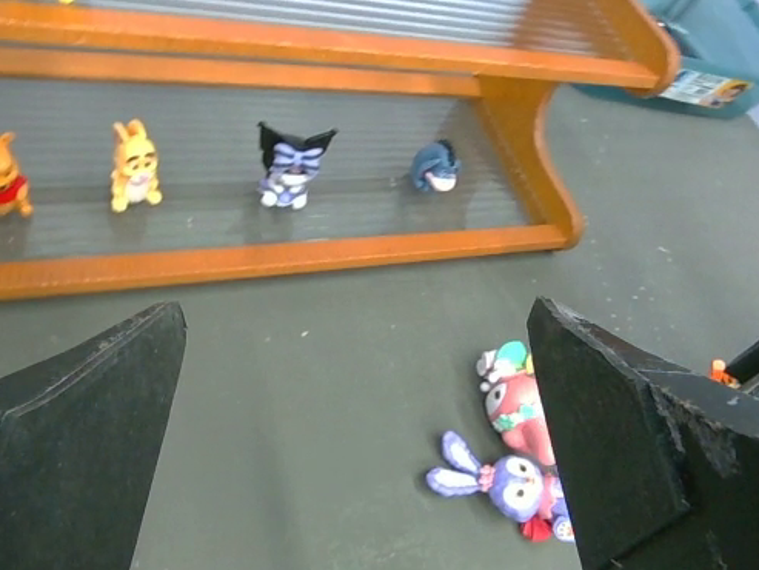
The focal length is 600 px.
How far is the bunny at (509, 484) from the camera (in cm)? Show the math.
Real span ≈ 3.1 cm
Endpoints: (498, 508), (522, 458)
Span in the image = √((522 - 498)² + (508 - 458)²) = 55 px
Depth = focal length · real span / span in the image = 600 · 3.1 / 55 = 33.8 cm
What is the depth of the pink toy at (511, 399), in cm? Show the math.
Real span ≈ 6.5 cm
Endpoints: (499, 348), (525, 455)
Span in the image = √((525 - 499)² + (455 - 348)²) = 110 px
Depth = focal length · real span / span in the image = 600 · 6.5 / 110 = 35.5 cm
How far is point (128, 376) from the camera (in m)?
0.116
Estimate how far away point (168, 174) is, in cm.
40.6
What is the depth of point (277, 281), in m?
0.397
